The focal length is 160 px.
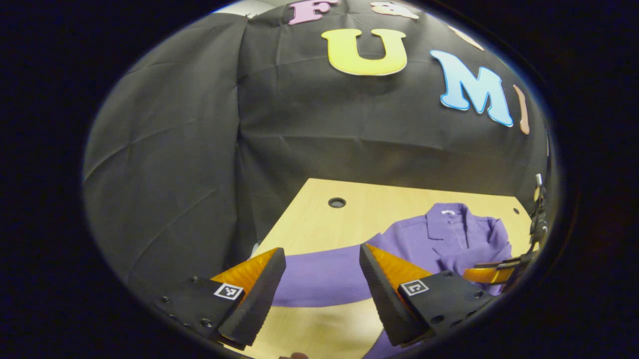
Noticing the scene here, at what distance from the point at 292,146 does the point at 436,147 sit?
632 mm

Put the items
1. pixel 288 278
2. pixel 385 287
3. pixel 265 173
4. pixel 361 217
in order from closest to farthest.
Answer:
pixel 385 287, pixel 288 278, pixel 361 217, pixel 265 173

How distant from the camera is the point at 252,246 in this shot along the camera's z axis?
1.048 meters

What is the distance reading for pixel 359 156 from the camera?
0.632 m

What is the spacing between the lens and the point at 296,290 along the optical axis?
0.232m

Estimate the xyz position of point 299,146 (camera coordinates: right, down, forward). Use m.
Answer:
(-0.089, -0.197, 0.724)

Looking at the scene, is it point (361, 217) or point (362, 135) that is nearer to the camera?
point (361, 217)

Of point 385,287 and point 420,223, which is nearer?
point 385,287

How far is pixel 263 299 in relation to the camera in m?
0.072

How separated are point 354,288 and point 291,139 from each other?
699 mm

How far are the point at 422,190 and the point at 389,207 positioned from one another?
8.46 inches

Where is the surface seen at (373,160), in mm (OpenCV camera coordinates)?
(222, -106, 613)

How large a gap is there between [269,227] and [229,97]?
1.010 metres

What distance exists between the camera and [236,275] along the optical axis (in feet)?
0.284

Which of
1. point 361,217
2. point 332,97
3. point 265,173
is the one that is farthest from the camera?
point 265,173

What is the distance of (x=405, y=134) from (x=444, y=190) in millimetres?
325

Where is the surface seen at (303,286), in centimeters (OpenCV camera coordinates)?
(-2.9, 22.1, 24.2)

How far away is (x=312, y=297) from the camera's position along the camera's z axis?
21.8 cm

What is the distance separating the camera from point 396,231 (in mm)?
363

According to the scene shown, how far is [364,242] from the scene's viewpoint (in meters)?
0.367

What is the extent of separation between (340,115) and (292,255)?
1.922ft

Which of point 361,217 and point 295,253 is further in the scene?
point 361,217

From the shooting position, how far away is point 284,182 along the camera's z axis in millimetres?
862
